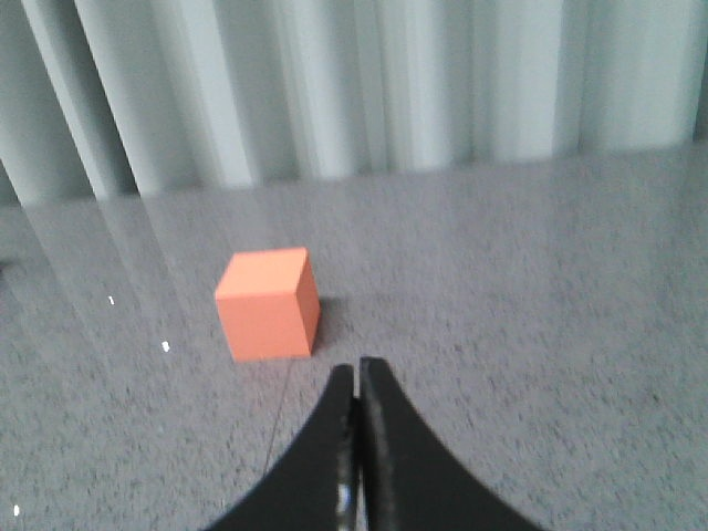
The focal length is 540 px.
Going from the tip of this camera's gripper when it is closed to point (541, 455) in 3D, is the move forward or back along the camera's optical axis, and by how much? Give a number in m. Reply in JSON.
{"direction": "forward", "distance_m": 0.196}

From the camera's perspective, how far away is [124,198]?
29.35 inches

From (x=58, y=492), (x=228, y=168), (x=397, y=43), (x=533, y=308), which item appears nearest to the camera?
(x=58, y=492)

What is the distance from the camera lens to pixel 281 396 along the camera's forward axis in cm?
37.9

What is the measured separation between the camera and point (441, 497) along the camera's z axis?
0.067 metres

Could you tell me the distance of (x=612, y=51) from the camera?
0.649 m

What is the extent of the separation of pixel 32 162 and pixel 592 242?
2.322 feet

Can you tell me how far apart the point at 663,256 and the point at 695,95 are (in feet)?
1.022

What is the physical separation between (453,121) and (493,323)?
0.346 metres

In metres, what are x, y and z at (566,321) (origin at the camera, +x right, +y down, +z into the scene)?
(0.161, 0.051, 0.407)

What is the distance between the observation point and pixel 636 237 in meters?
0.496

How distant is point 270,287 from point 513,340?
18.1 centimetres

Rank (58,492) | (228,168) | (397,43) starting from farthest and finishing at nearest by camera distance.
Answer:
(228,168) > (397,43) > (58,492)

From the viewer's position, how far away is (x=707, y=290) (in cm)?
41.9

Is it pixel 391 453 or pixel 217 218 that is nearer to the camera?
pixel 391 453

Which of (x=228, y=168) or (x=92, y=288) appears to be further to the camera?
(x=228, y=168)

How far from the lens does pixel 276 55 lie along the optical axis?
2.211ft

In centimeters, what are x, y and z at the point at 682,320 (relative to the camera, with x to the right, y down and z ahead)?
(23.8, 4.8, 39.5)

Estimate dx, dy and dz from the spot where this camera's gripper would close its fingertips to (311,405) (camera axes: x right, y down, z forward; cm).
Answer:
(-2.9, 7.1, 25.2)

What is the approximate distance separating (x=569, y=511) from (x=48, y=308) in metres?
0.475

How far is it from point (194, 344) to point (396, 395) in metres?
0.375

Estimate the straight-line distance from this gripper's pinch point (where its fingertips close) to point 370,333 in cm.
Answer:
31.0

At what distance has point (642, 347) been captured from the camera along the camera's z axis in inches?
14.77

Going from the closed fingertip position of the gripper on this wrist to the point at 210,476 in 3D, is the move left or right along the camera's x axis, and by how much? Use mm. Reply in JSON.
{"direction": "left", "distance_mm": 87}

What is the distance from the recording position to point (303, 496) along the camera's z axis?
0.224 feet

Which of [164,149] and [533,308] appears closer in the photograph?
[533,308]

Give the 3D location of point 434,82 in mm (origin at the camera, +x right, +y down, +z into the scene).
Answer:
(100, -203, 652)
